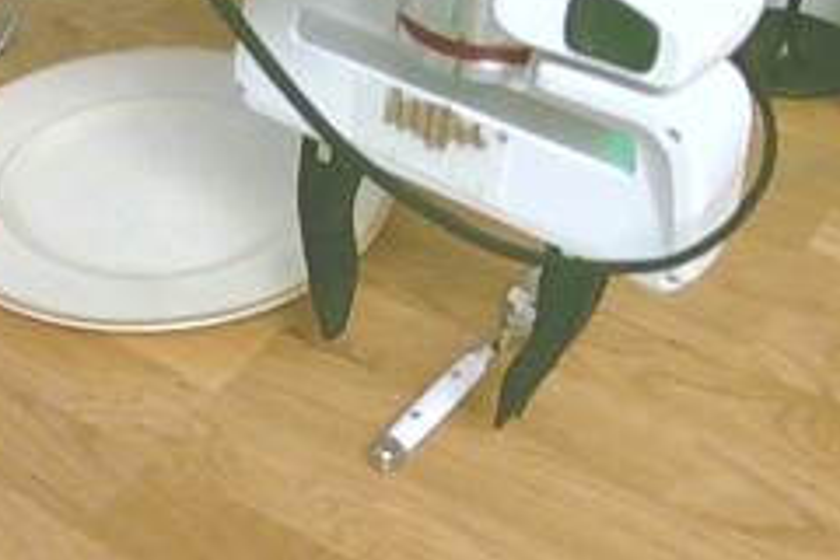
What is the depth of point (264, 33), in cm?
53.6
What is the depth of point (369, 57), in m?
0.51
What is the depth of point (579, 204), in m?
0.48
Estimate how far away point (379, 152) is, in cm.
52.4
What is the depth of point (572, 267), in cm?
49.8
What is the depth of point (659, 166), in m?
0.45
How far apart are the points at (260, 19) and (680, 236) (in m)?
0.18
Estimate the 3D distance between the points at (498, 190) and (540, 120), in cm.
3.3
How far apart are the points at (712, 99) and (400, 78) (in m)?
0.11
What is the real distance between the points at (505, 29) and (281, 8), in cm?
11.1
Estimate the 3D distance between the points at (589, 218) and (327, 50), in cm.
11.7
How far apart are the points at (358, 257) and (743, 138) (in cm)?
17.6
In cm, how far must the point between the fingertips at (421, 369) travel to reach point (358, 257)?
5.4
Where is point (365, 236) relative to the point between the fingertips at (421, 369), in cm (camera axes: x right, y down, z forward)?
-2.4, -5.6, -0.3
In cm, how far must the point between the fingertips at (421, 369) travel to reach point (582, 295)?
9.2
